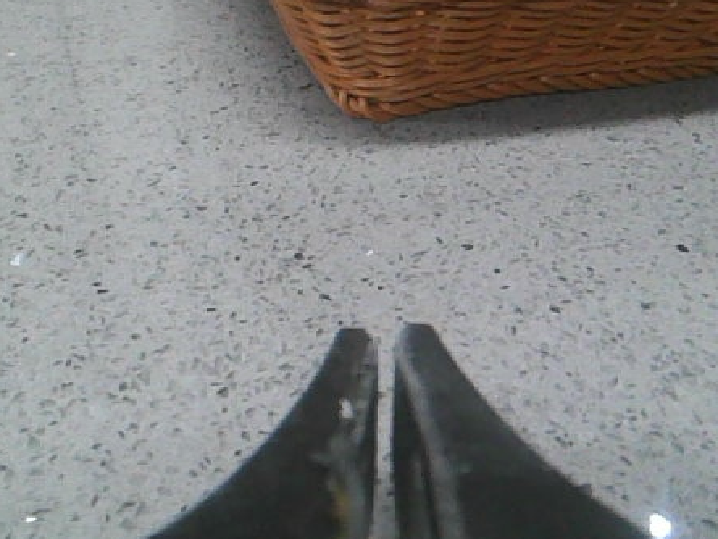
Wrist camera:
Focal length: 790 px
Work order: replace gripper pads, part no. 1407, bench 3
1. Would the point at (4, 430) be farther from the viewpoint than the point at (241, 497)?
yes
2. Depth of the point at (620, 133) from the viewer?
The camera's distance to the point at (620, 133) comes out to 0.261 m.
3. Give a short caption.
Gripper facing a woven container
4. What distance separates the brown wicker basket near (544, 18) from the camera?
Relative to the camera, the brown wicker basket near (544, 18) sits at a depth of 0.229 m.
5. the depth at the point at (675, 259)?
The point at (675, 259) lies at roughly 0.212 m from the camera.
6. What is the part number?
1407
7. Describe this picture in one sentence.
A dark gripper points across a speckled grey surface towards a woven brown basket that is partly out of view at the top.
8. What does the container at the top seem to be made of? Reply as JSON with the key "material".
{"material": "wicker"}
